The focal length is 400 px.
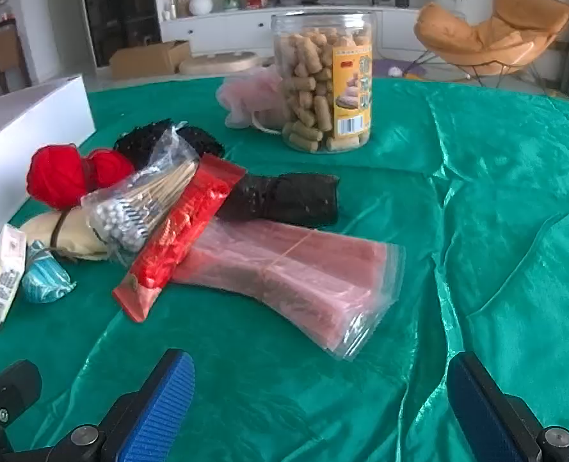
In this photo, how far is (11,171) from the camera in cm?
37.5

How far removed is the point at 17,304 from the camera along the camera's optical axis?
0.273 meters

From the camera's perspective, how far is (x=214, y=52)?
2.936 m

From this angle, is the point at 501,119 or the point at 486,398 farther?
the point at 501,119

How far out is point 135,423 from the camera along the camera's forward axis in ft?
0.247

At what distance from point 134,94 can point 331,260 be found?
619 mm

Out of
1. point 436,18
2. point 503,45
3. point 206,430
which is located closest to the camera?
point 206,430

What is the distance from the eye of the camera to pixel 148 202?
29.8 cm

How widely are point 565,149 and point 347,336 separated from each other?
408 millimetres

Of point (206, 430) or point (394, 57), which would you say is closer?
point (206, 430)

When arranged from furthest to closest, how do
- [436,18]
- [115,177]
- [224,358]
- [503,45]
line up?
[436,18], [503,45], [115,177], [224,358]

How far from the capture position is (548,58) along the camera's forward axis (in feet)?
6.472

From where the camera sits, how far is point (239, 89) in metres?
0.445

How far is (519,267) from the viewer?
0.844ft

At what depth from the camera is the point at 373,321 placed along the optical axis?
9.27 inches

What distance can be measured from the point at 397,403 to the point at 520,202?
0.782 ft

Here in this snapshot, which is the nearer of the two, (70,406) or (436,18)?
(70,406)

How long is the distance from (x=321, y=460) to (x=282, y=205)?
0.191m

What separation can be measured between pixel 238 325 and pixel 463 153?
0.312m

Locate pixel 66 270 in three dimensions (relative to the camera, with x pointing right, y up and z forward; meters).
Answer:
(-0.187, -0.031, 0.301)

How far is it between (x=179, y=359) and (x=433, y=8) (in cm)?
219.3

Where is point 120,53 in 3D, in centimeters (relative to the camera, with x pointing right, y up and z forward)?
(-141.3, 150.7, 290.9)

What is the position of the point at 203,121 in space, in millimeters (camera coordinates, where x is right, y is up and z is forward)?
(-114, 152, 531)
